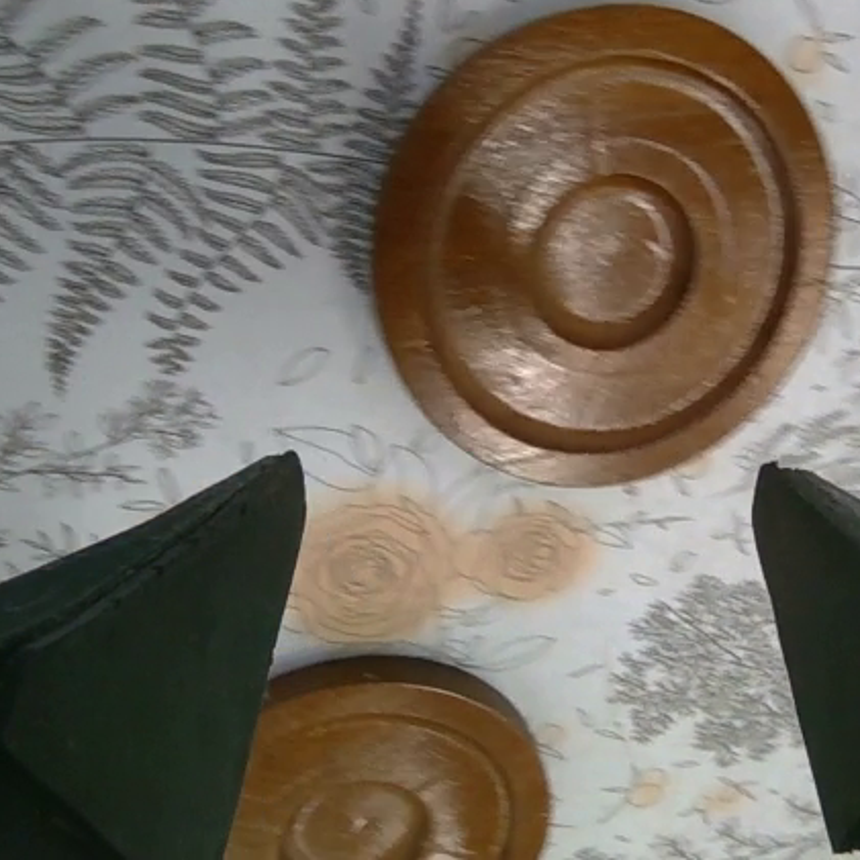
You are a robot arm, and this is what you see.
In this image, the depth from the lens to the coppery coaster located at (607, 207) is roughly 0.196m.
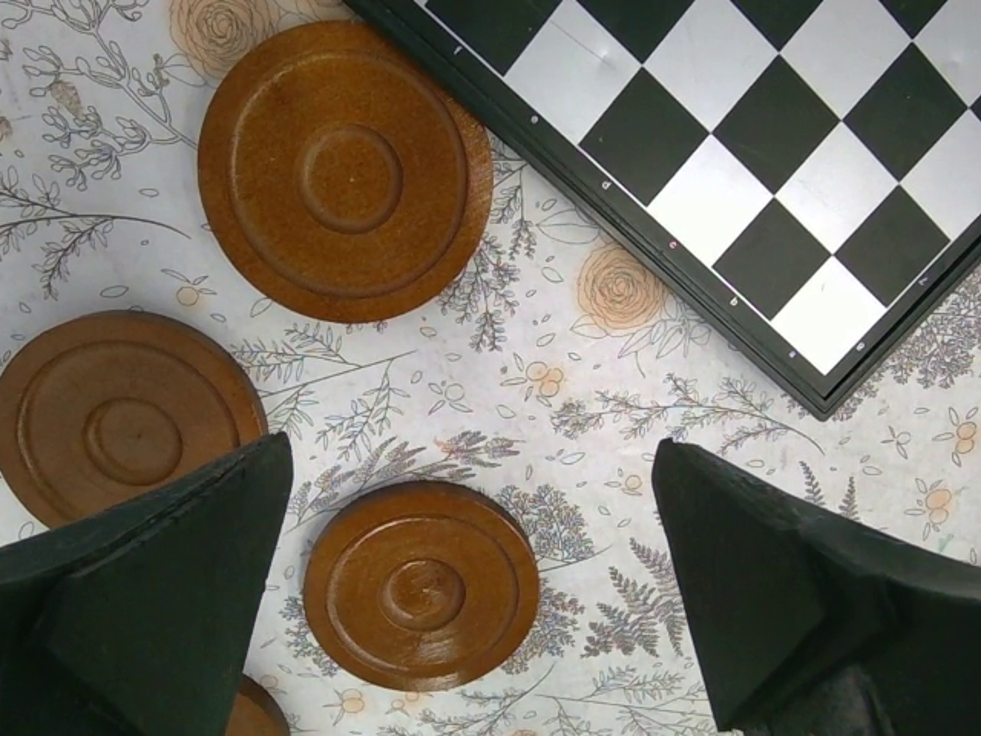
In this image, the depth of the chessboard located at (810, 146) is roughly 0.247m.
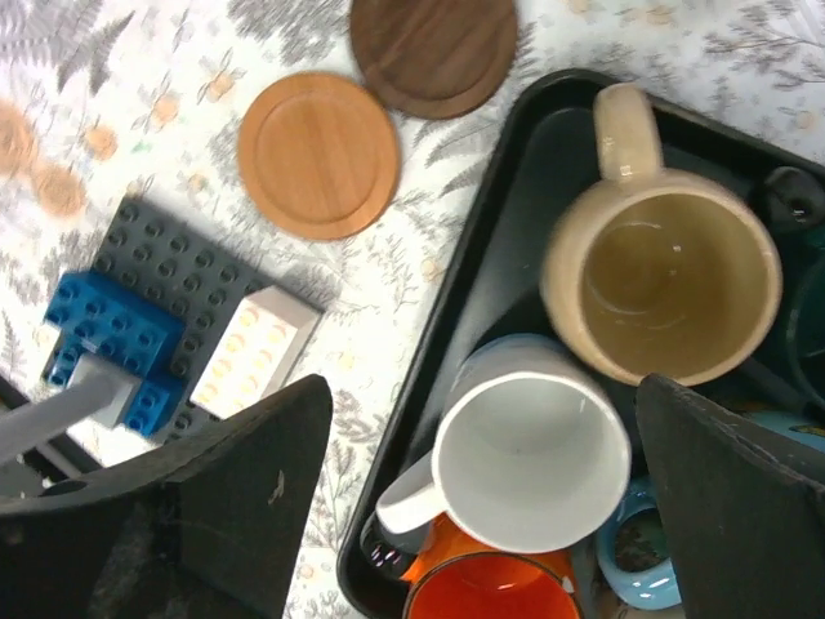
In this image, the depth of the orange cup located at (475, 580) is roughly 0.329m.
